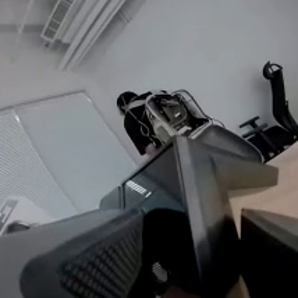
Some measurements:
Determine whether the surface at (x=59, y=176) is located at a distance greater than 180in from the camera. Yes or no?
No
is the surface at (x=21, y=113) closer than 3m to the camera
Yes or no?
Yes
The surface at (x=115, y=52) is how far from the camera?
Around 2759mm
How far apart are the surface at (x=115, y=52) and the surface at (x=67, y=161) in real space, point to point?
Around 1570mm
